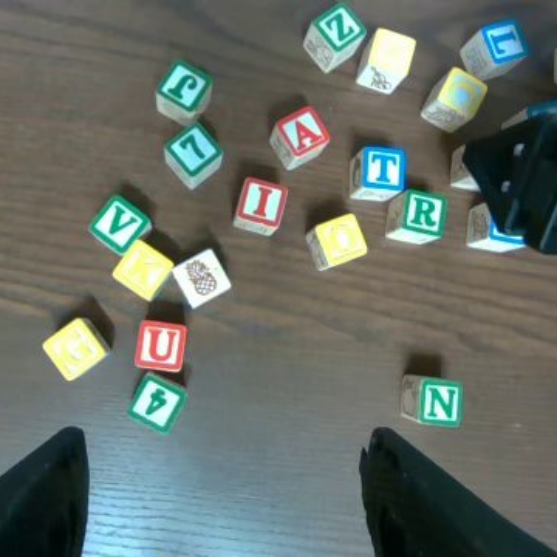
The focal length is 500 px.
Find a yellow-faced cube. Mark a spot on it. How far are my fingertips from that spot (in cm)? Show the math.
Where the fingertips would meet: at (216, 457), depth: about 9.5 cm
Yellow-faced cube: at (144, 268), depth: about 33.2 cm
Ahead = object depth - fingertip depth = 33.2 - 9.5 = 23.7 cm
Right of the fingertips: about -5.0 cm
Down from the fingertips: about -4.1 cm
Distance = sqrt(ahead^2 + right^2 + down^2) = sqrt(23.7^2 + (-5.0)^2 + (-4.1)^2) = 24.6 cm
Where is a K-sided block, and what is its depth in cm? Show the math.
Position in the image: (299, 138)
Edges: (275, 152), (323, 123)
Apparent size = sqrt((323 - 275)^2 + (152 - 123)^2) = 56 px
Actual size: about 3.9 cm
Depth = focal length * actual size / apparent size = 500 * 3.9 / 56 = 34.8 cm
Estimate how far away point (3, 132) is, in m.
0.365
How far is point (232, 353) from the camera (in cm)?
36.2
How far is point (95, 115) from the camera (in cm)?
37.1
